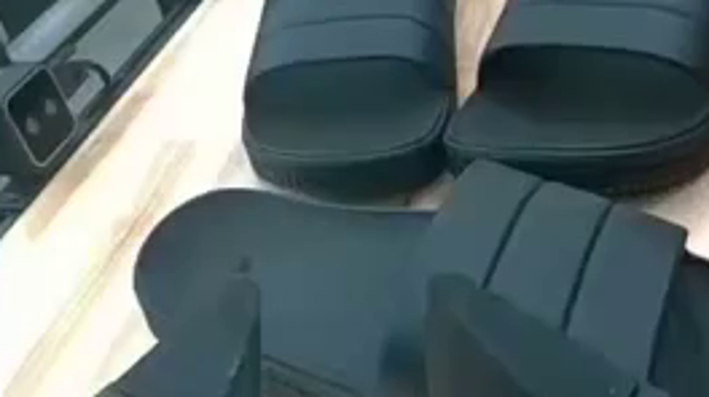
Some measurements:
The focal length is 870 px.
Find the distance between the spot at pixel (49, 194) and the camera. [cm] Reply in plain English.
The estimated depth of the spot at pixel (49, 194) from the camera is 44.2 centimetres.
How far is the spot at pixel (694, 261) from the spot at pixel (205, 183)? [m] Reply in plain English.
The distance of the spot at pixel (694, 261) from the spot at pixel (205, 183) is about 0.225 metres.
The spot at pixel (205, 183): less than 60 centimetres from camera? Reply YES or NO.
YES
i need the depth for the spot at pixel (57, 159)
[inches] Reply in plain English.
The camera sees the spot at pixel (57, 159) at a depth of 18.0 inches.
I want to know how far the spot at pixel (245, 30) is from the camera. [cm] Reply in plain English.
The spot at pixel (245, 30) lies at roughly 54.6 centimetres from the camera.
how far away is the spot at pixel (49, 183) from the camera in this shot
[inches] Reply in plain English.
The z-distance from the camera to the spot at pixel (49, 183) is 17.7 inches.
